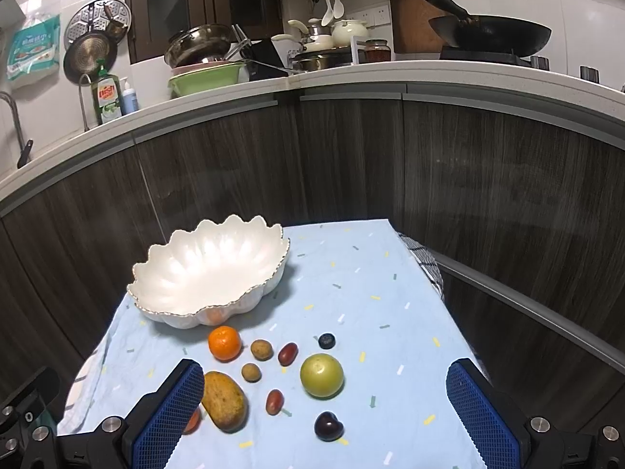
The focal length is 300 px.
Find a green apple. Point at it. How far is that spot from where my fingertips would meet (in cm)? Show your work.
Where the fingertips would meet: pixel (325, 357), depth ≈ 12.9 cm
Green apple: pixel (321, 374), depth ≈ 29.3 cm
Ahead = object depth - fingertip depth = 29.3 - 12.9 = 16.4 cm
Right of the fingertips ≈ -0.3 cm
Down from the fingertips ≈ 6.5 cm
Total distance = sqrt(ahead^2 + right^2 + down^2) = sqrt(16.4^2 + (-0.3)^2 + 6.5^2) = 17.6 cm
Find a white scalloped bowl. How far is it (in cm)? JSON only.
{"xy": [214, 272], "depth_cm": 52.8}
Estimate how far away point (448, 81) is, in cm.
36.6
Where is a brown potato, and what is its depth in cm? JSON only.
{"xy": [225, 402], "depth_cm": 28.0}
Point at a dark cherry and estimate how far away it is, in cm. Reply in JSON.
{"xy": [329, 428], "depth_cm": 25.9}
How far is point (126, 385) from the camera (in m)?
0.33
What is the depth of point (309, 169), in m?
0.82
